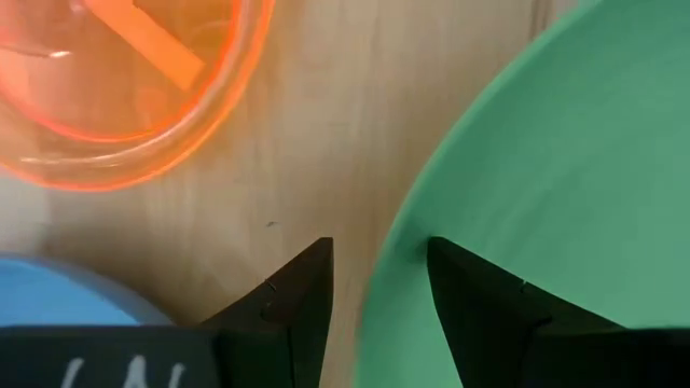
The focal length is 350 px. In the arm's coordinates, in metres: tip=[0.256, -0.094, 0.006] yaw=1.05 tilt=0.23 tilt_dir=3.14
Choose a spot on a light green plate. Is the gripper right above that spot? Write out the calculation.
Light green plate: pixel (552, 188)
Where the gripper would land: (381, 246)
Gap right in the picture ~ 0.055 m
Gap up in the picture ~ 0.021 m
Picture right, in the arm's axes = (cos(yaw), sin(yaw)) = (cos(1.05), sin(1.05)) = (0.498, 0.867)
Picture up, in the arm's axes = (-sin(yaw), cos(yaw)) = (-0.867, 0.498)
Move = gap right * picture right + gap up * picture up = 0.055 * (0.498, 0.867) + 0.021 * (-0.867, 0.498) = (0.009, 0.058) m
Goal = tip + move = (0.256, -0.094) + (0.009, 0.058) = (0.265, -0.036) m
Distance to move = sqrt(0.009**2 + 0.058**2) = 0.059 m
Lined up (within 0.02 m)? 0.059 >= 0.02, so no
